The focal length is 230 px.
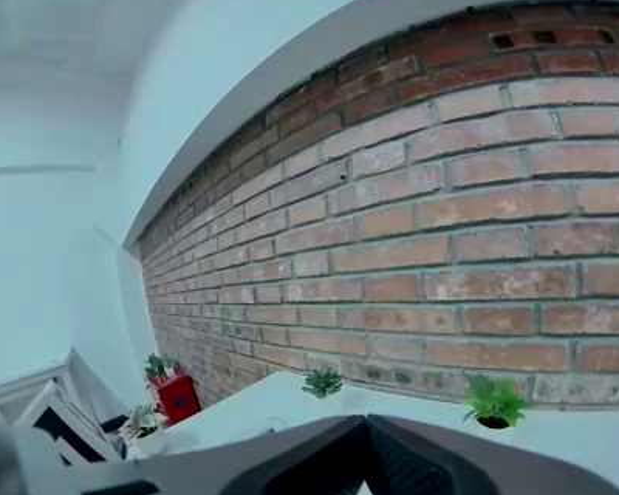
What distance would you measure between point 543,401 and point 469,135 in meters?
0.44

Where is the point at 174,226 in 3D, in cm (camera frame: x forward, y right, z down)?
(111.5, -64.9, -11.7)

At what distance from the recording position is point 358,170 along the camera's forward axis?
1.423 ft

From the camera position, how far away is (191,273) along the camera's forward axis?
0.98 metres

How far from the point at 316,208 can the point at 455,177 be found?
277 mm

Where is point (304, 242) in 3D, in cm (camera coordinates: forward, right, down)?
(52.5, -1.2, -1.2)

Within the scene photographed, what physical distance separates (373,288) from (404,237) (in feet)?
0.35

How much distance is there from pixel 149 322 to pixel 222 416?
1724 mm

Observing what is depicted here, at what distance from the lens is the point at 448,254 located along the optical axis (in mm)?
318

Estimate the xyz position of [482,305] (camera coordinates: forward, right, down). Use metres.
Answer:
(0.277, 0.253, 0.078)

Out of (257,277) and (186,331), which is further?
(186,331)

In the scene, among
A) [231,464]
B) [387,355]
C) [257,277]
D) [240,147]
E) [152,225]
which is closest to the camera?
[231,464]

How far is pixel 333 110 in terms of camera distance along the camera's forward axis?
0.48 m

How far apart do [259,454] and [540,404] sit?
16.50 inches

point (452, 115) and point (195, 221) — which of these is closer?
point (452, 115)

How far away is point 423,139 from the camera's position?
13.82 inches

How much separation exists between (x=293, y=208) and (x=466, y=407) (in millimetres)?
534

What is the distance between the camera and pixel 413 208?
0.36 meters

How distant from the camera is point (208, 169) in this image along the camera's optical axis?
850 mm

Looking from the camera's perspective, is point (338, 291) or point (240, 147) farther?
point (240, 147)

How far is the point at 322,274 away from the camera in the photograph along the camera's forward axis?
491 millimetres

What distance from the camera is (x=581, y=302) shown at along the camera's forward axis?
0.18 m

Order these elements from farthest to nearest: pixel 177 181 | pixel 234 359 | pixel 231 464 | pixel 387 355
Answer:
pixel 177 181
pixel 234 359
pixel 387 355
pixel 231 464
